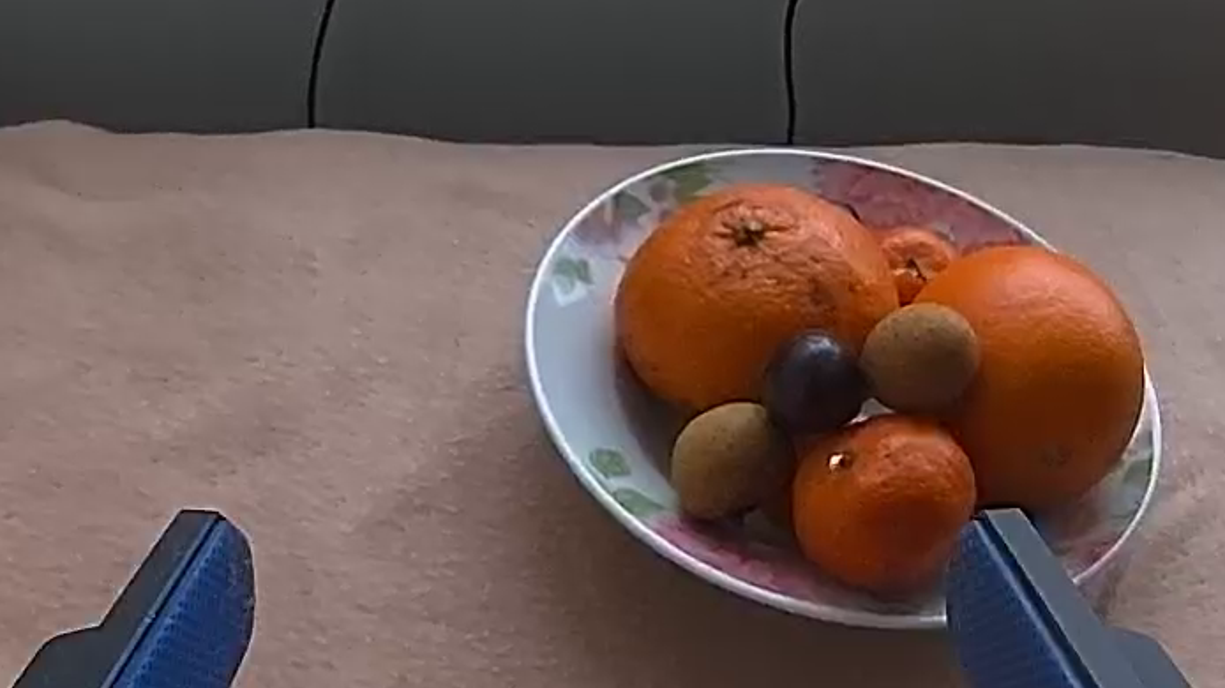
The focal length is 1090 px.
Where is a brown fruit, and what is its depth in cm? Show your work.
Position in the image: (920, 355)
Opposite edges: (879, 401), (963, 317)
Size in the image = √((963 - 879)² + (401 - 317)²) = 119 px
True size ≈ 2.7 cm
Depth = focal length · true size / size in the image = 1090 · 2.7 / 119 = 24.7 cm
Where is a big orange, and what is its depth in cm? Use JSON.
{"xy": [1047, 418], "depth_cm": 23.3}
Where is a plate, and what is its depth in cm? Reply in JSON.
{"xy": [616, 434], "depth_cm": 26.5}
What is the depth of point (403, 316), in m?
0.317
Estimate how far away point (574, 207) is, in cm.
36.9
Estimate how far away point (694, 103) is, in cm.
55.4
